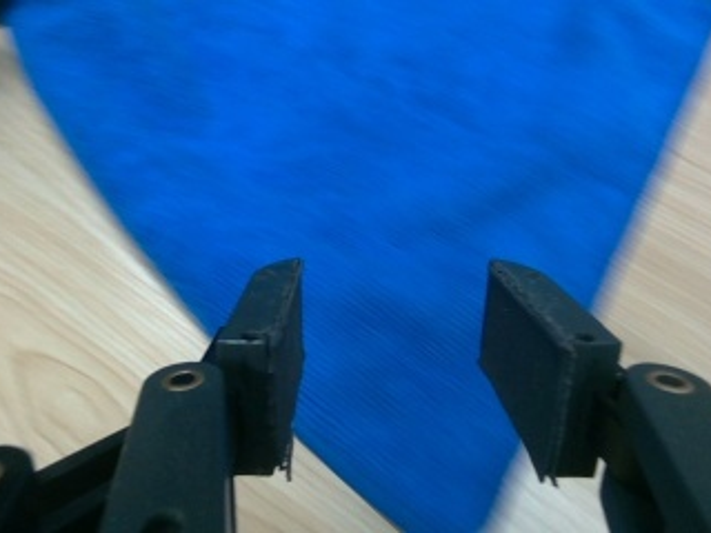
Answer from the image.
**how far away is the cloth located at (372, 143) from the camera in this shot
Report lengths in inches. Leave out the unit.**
8.1

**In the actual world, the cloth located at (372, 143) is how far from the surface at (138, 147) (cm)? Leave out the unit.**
10.2

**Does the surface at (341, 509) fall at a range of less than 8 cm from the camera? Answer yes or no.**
no

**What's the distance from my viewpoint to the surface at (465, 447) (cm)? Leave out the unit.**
14.8

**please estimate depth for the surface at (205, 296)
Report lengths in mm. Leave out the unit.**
175

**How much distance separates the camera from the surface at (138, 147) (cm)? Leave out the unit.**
21.0

